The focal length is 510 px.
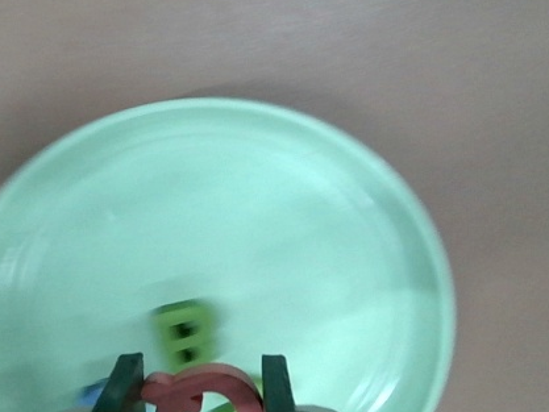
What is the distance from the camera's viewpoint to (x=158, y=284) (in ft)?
0.682

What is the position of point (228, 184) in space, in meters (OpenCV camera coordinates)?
(-0.019, -0.008, 0.202)

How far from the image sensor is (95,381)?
0.213m

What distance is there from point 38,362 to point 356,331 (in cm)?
13.4

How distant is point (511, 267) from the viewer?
0.236 metres

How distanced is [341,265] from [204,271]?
0.057 metres

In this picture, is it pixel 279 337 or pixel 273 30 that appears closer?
pixel 273 30

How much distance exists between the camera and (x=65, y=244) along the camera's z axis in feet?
0.644

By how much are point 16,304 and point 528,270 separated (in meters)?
0.220

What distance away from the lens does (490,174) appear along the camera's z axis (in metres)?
0.224

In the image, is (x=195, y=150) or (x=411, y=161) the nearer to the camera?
(x=195, y=150)

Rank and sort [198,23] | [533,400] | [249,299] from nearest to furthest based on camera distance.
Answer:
1. [198,23]
2. [249,299]
3. [533,400]

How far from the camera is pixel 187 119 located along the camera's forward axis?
0.181 meters

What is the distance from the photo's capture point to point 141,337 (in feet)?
0.694

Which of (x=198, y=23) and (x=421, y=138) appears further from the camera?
(x=421, y=138)

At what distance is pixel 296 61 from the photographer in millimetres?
201

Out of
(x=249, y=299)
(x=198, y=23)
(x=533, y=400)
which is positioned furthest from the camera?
(x=533, y=400)

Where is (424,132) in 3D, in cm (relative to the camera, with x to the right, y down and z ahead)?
(6.2, -3.1, 21.6)

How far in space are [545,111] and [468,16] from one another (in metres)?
0.053

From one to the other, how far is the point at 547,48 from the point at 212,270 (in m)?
0.165

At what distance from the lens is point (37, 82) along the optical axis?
0.615 ft

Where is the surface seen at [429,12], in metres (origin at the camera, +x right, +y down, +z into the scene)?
(0.061, -0.077, 0.205)

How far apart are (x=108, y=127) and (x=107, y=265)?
61 millimetres
